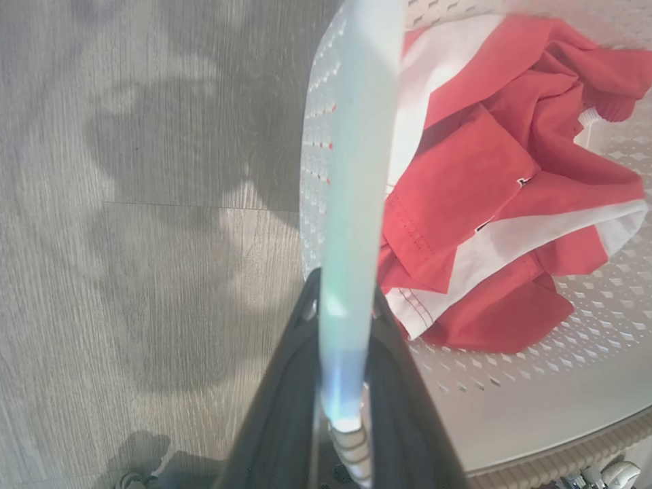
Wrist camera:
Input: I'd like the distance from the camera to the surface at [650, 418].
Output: 16.4 cm.
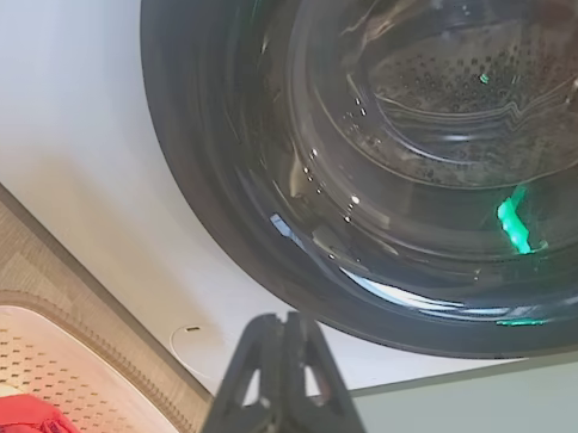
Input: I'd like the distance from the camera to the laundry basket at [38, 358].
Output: 47.6 cm.
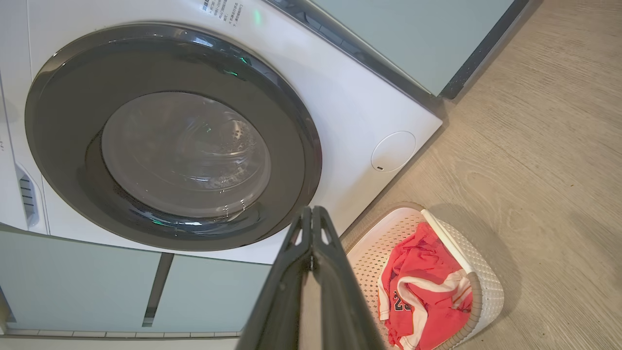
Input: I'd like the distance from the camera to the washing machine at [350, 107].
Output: 45.6 cm.
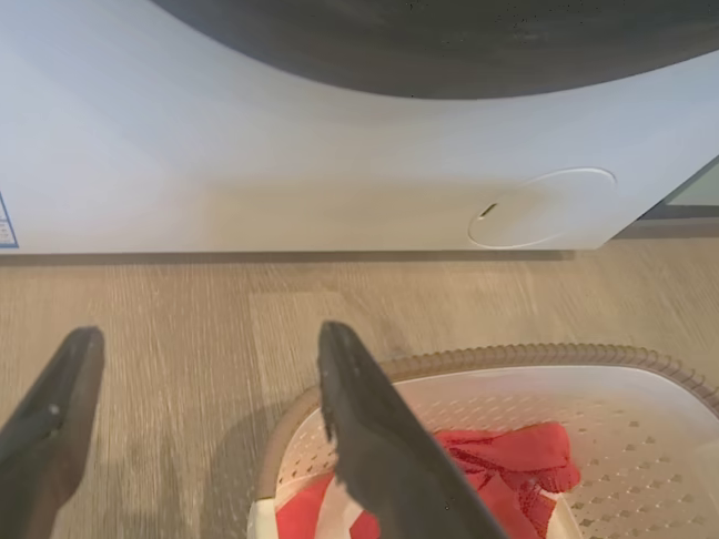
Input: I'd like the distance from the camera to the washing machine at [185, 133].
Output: 30.5 cm.
